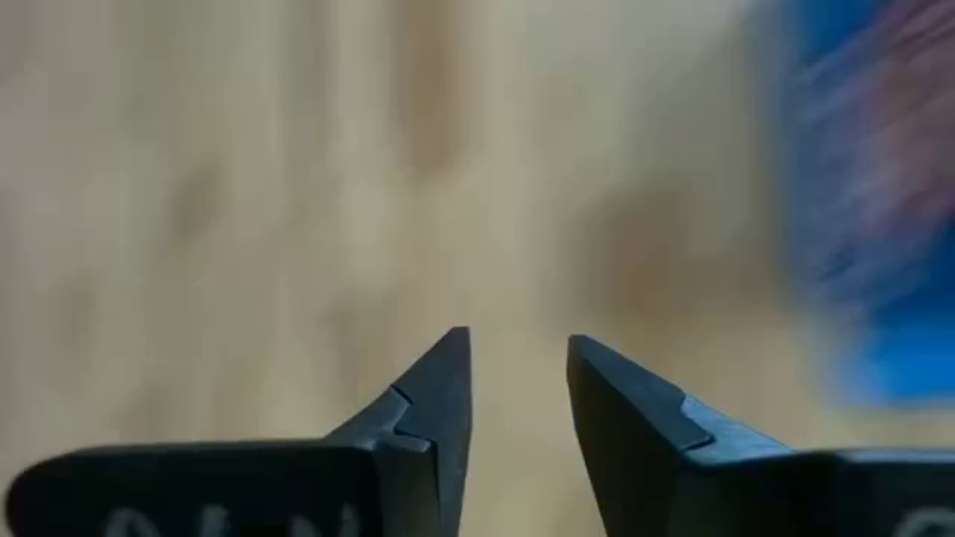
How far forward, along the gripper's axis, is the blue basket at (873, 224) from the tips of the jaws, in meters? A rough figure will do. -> ~0.06 meters
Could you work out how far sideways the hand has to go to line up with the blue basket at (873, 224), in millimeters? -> 122 millimeters to the right
